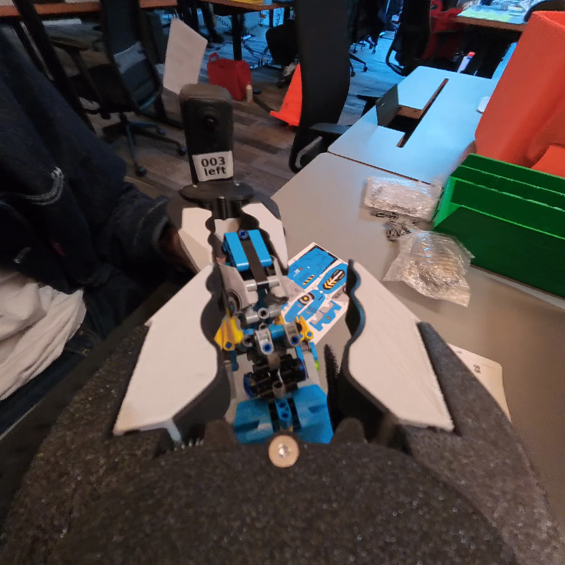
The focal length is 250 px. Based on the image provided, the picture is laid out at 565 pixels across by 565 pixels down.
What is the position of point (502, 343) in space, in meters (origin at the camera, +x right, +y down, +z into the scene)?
(0.322, 0.089, 0.363)

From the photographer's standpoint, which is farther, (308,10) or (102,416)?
(308,10)

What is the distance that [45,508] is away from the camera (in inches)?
1.84

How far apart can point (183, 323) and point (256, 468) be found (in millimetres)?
56

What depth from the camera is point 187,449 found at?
0.051 m

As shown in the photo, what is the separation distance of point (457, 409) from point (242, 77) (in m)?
3.501

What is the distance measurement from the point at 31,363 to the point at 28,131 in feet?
0.893

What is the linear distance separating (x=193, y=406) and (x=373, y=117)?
107.3 cm

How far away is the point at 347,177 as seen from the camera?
62.8 centimetres

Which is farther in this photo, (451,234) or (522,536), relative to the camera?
(451,234)

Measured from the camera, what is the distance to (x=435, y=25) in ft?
7.196

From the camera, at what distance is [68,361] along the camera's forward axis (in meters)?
0.362

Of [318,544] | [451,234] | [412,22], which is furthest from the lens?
[412,22]

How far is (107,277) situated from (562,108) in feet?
2.581

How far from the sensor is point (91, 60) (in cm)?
156.1

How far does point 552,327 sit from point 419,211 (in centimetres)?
29.1

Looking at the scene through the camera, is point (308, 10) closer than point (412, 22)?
Yes

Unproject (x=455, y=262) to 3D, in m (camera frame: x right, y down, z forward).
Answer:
(0.274, -0.031, 0.396)

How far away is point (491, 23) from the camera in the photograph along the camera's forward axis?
1802mm

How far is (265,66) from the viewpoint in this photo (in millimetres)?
3698

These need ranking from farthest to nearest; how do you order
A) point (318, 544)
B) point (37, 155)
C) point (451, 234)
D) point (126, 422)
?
point (451, 234)
point (37, 155)
point (126, 422)
point (318, 544)

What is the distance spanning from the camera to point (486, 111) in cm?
71.9

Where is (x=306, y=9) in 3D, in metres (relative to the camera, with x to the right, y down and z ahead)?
(0.082, -0.929, 0.892)
